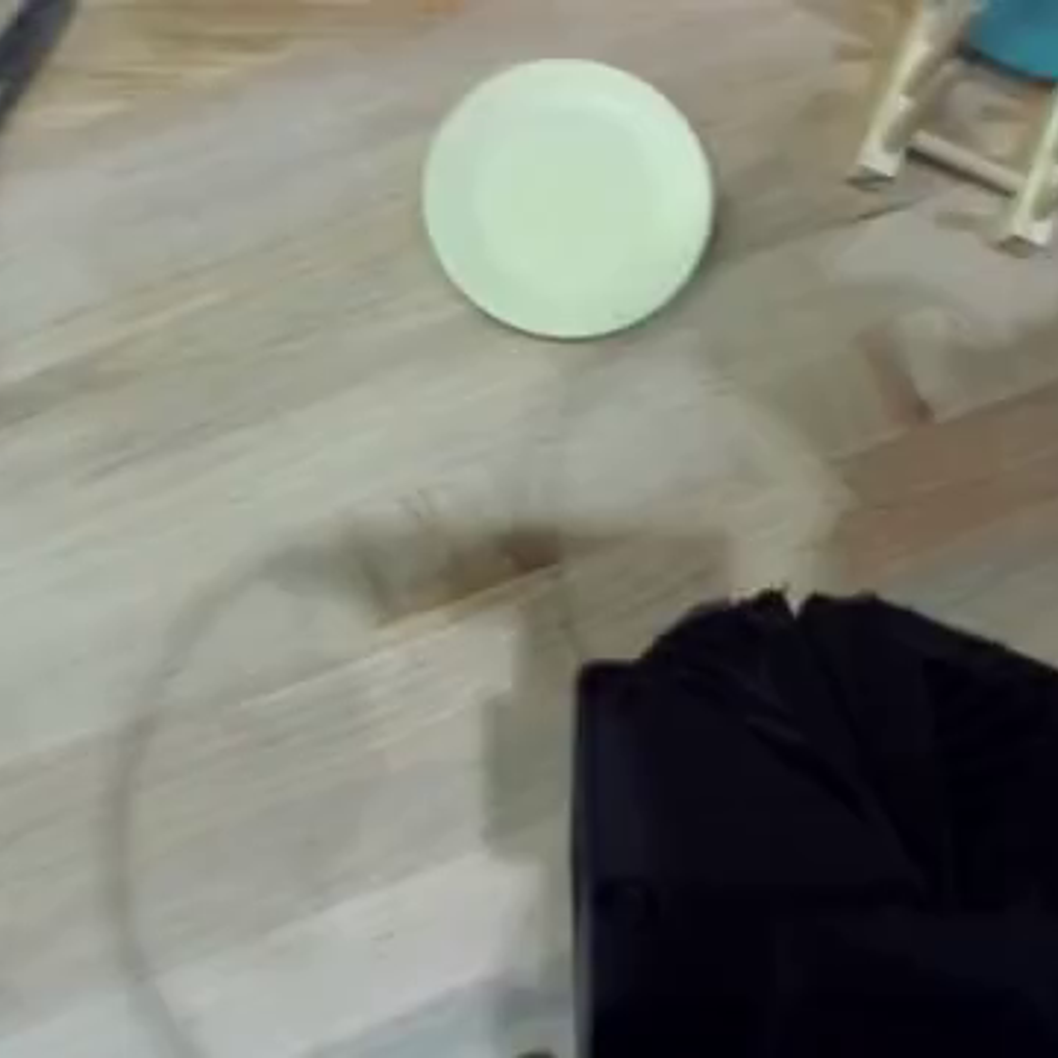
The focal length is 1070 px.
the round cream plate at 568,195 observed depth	0.429 metres.
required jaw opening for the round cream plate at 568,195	0.115 metres.
